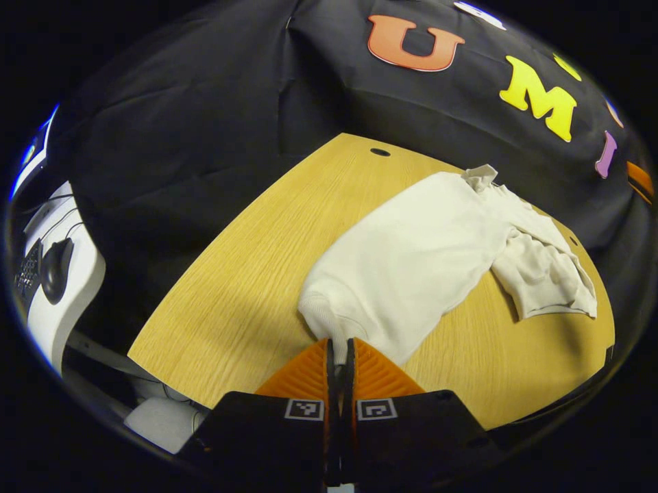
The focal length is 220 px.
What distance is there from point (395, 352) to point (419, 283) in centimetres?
7.5

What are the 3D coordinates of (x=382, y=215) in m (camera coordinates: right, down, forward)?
(0.059, -0.039, 0.235)

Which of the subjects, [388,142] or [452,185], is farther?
[388,142]

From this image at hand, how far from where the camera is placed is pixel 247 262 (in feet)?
0.619

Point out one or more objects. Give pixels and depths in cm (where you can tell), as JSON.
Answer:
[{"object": "wooden table", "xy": [235, 287], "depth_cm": 16.8}, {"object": "mouse", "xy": [55, 260]}, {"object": "cream long-sleeved garment", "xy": [413, 260], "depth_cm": 19.8}]

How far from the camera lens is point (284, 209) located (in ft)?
0.819

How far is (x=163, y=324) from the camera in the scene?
13.0cm

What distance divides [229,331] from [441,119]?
736mm

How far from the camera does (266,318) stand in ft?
0.504

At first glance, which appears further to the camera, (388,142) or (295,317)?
(388,142)

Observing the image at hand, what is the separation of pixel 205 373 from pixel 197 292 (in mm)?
78

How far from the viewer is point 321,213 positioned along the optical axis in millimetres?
253

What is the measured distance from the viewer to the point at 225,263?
184mm

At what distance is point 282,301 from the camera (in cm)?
16.6

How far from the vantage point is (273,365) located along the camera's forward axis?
0.127 meters

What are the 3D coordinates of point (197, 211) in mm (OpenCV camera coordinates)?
(-421, -129, 600)

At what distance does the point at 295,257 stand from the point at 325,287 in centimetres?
5.3

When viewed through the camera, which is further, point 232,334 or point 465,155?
point 465,155
